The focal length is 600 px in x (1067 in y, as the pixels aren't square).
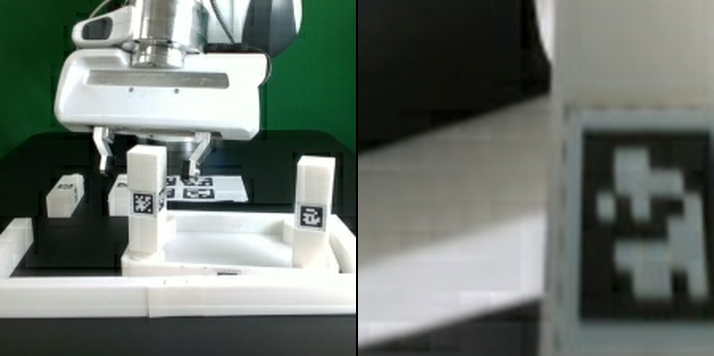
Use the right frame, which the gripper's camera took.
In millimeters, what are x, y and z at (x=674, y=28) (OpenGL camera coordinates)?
(23, 14, -99)

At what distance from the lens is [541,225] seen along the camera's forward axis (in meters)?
0.181

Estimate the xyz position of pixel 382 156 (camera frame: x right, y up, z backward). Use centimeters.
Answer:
(-5.1, 0.4, -21.3)

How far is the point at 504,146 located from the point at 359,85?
48mm

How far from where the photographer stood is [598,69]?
96 mm

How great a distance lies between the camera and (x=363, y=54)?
0.650ft

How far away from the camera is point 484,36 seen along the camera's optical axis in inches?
7.46

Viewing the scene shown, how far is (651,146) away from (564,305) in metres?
0.021

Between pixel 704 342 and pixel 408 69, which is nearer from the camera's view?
pixel 704 342

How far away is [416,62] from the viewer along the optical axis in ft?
0.647

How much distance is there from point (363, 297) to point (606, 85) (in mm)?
129

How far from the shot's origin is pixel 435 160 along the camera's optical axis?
204mm

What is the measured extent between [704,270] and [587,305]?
0.016m

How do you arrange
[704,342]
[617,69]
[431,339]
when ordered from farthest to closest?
[431,339]
[617,69]
[704,342]

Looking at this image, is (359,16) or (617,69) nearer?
(617,69)

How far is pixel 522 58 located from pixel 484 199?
0.028 metres

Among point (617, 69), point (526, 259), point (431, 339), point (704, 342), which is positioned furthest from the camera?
point (431, 339)

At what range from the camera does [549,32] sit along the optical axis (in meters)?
0.144

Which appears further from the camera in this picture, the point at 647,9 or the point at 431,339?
the point at 431,339

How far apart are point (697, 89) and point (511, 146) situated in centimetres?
10.7

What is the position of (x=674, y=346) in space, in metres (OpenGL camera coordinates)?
(0.018, -0.012, -0.074)

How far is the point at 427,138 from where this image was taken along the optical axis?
0.209 meters

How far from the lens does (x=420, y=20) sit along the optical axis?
190 mm
